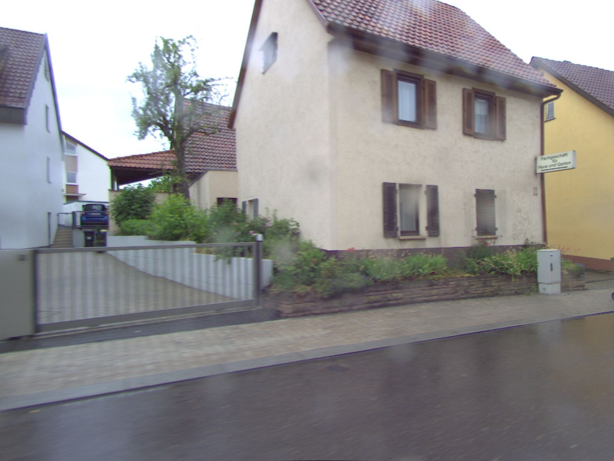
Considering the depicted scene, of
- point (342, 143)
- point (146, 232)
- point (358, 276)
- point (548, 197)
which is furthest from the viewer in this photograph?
point (548, 197)

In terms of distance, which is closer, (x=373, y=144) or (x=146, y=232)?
(x=373, y=144)

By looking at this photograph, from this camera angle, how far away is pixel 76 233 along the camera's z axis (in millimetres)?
22586

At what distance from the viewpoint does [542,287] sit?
9.76 meters

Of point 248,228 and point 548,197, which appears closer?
point 248,228

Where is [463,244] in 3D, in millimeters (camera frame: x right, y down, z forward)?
(4280, 374, 10117)

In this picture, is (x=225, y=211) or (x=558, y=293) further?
(x=225, y=211)

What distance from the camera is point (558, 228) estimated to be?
54.7 feet

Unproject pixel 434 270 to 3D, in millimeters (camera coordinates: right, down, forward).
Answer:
(2982, 899, 8692)

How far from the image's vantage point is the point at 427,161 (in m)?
9.65

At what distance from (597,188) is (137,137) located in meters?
19.2

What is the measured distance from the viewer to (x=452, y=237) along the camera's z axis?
32.8ft

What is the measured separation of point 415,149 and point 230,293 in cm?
563

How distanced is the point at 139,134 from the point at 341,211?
33.6ft

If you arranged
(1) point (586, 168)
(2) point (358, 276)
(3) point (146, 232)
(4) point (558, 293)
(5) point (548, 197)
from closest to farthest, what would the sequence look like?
(2) point (358, 276) → (4) point (558, 293) → (3) point (146, 232) → (1) point (586, 168) → (5) point (548, 197)

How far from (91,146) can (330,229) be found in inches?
1567

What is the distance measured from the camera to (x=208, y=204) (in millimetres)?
14551

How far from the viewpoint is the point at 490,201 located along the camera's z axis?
419 inches

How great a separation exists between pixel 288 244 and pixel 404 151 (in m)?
3.69

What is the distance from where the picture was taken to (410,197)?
9.85m

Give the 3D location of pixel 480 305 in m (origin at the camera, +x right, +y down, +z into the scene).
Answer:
(3.73, 1.55, 7.94)

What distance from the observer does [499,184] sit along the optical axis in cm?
1089

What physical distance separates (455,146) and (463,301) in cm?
415
